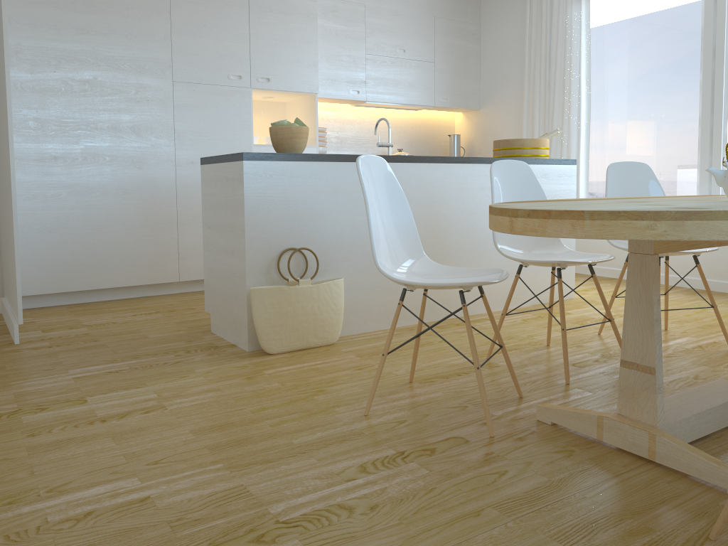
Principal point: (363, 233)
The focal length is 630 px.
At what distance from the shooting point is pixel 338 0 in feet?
17.9

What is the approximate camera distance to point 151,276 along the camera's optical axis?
178 inches

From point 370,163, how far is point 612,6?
12.9ft

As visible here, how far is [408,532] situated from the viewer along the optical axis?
4.70 feet

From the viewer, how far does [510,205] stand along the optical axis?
1.76 m

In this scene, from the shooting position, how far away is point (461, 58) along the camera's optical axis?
626 cm

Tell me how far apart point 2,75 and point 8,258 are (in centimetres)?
103

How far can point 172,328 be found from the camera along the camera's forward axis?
3.52 m

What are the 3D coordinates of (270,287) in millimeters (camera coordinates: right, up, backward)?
(-434, -252, -2922)

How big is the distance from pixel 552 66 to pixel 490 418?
4.29m

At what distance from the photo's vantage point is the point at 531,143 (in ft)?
13.6

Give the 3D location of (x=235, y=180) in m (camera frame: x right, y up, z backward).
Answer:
(-0.62, 0.25, -3.04)

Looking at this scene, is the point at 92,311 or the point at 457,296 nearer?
the point at 457,296

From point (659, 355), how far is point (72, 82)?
12.7ft

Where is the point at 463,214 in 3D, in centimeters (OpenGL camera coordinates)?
(59, 11, -372)

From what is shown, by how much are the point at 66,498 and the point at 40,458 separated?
12.1 inches

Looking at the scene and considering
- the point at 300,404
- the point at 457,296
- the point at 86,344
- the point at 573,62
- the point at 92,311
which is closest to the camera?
the point at 300,404

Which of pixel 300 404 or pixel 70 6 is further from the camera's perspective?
pixel 70 6

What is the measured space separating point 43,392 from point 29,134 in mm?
2218

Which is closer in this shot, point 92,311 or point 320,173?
point 320,173

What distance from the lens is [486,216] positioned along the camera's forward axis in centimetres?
383

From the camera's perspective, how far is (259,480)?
1.69 metres

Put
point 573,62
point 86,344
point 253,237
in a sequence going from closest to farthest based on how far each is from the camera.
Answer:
1. point 253,237
2. point 86,344
3. point 573,62
